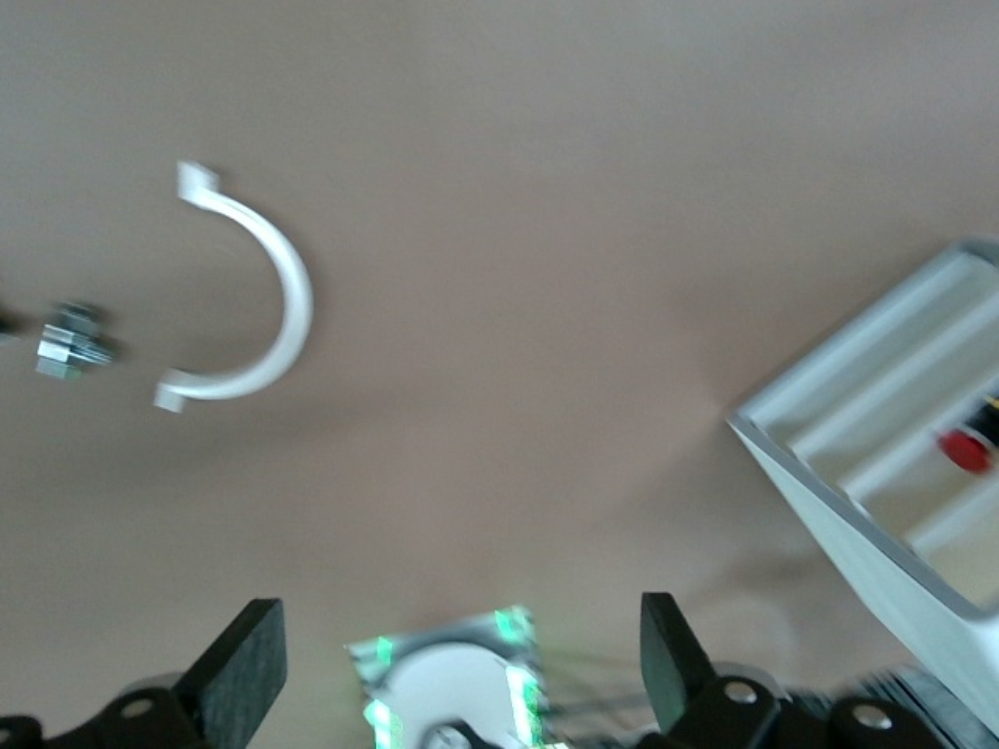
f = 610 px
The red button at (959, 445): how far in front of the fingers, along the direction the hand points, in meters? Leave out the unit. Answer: 0.278
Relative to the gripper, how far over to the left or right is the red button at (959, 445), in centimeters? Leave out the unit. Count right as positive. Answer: 34.5
